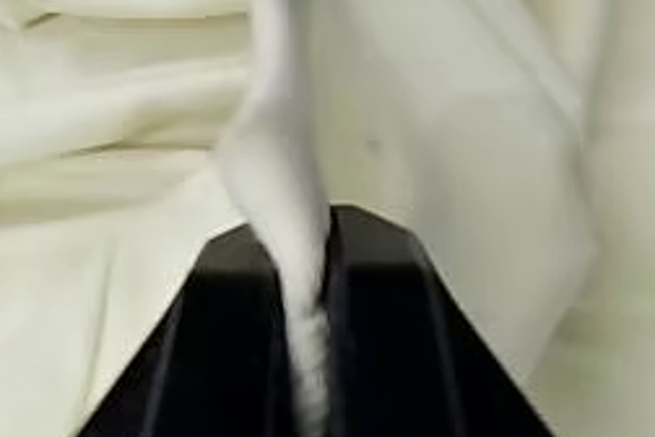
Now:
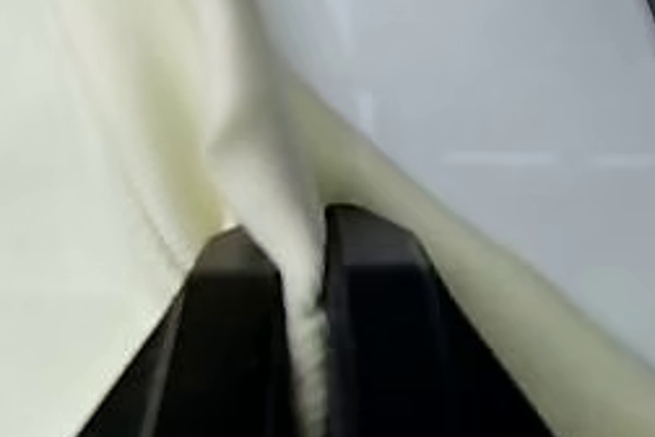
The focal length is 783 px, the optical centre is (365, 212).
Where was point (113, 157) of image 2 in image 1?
out of view
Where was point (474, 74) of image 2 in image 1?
out of view
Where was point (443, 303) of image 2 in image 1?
on the gripper
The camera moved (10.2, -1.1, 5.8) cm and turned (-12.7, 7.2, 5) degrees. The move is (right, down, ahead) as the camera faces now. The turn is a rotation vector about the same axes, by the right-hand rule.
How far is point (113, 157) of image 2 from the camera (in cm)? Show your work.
In image 1: out of view, so can't triangulate
Estimated depth ≈ 10.1 cm
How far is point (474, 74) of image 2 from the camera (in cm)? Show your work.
In image 1: out of view, so can't triangulate
Estimated depth ≈ 11.3 cm
